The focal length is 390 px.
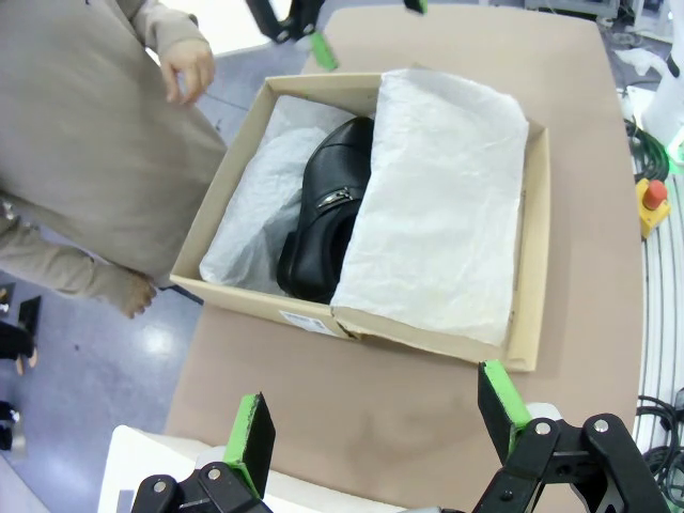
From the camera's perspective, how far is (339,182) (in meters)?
0.467

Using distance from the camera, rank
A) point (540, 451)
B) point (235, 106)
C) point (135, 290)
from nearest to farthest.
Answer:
point (540, 451)
point (135, 290)
point (235, 106)

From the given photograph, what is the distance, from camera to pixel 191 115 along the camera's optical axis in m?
0.652

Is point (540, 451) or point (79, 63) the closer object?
point (540, 451)

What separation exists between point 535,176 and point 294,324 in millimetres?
375

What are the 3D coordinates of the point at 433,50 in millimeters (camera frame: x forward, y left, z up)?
(646, -172, 400)

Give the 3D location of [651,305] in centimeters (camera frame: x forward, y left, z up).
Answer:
(48.8, -50.4, -7.0)

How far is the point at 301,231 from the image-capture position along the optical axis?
0.473 meters

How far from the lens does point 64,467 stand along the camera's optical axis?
1.608 metres

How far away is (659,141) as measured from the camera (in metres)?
0.559

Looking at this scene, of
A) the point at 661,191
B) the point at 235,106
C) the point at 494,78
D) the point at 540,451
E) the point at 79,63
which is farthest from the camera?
the point at 235,106

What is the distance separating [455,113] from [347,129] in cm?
14.7

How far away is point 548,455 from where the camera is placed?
0.078m

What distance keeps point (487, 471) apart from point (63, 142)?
0.686 meters

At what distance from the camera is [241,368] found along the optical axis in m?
0.496

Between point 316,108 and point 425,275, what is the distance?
314mm

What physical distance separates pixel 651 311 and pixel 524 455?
2.006ft

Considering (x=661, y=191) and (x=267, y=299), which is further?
(x=661, y=191)

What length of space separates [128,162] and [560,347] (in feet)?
2.173

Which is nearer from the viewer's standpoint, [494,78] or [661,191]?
[661,191]

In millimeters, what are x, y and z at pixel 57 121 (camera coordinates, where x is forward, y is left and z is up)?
(405, 391, 193)

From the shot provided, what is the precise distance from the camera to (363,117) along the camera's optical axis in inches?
20.85

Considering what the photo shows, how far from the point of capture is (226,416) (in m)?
0.474
